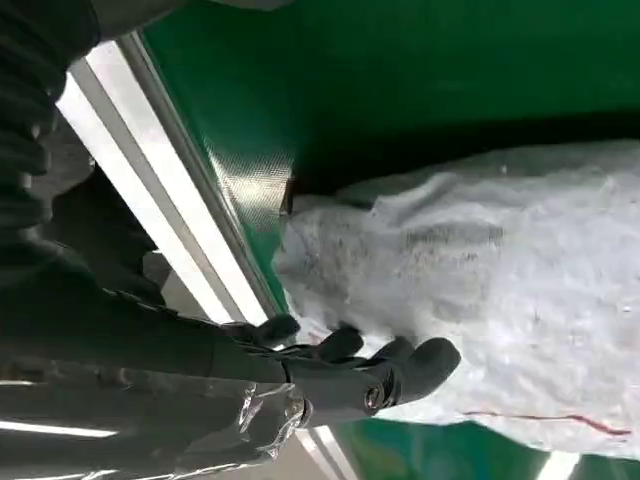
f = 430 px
far object the spot at pixel [541, 25] vs the spot at pixel [493, 144]: the spot at pixel [493, 144]
viewer distance to the spot at pixel [427, 71]: 9 inches
sensor-to-spot at pixel [575, 79] distance: 9 inches
the spot at pixel [482, 93] camera depth: 9 inches
the spot at pixel [579, 116] distance from viewpoint: 9 inches
the spot at pixel [335, 53] camera range: 9 inches
real distance the spot at pixel [335, 53] to the spot at pixel [575, 79]: 5 inches
